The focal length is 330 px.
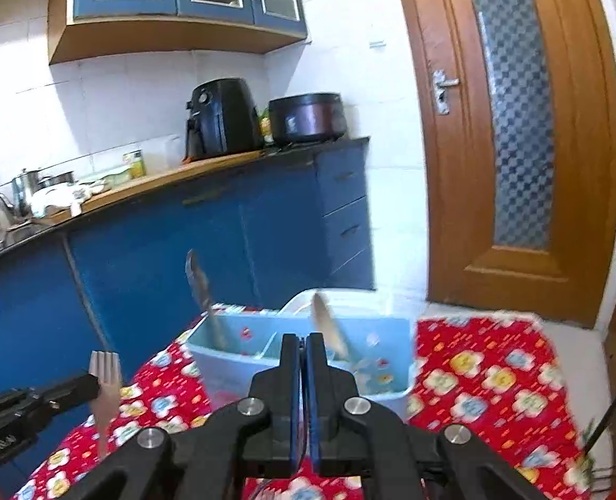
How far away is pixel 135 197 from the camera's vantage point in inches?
24.54

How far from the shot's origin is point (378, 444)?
63mm

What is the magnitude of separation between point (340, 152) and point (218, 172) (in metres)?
0.618

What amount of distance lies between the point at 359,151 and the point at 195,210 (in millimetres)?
877

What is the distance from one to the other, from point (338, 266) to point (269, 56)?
115.8cm

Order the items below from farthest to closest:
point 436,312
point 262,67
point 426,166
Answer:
point 262,67, point 436,312, point 426,166

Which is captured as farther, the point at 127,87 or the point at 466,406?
the point at 127,87

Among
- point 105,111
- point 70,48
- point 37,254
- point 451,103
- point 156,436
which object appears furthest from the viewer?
point 451,103

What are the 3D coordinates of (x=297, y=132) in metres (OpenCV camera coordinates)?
(-0.040, -0.466, 1.230)

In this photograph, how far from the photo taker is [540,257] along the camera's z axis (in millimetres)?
1101

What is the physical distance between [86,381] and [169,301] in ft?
1.964

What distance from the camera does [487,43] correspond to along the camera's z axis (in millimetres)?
918

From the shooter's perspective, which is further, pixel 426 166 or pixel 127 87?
pixel 426 166

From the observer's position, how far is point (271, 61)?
4.953 feet

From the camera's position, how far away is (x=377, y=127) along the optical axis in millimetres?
1355

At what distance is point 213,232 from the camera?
0.822 metres

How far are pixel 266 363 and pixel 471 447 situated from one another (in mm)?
188

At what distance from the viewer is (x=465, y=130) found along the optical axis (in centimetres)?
111.5

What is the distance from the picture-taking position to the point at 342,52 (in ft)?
4.230

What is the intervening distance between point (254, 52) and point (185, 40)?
51.3cm

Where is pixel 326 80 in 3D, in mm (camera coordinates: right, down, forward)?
(92, -811, 1398)

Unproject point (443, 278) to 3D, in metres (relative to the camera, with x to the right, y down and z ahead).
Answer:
(0.626, 0.128, 1.406)

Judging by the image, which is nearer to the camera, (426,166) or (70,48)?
(70,48)
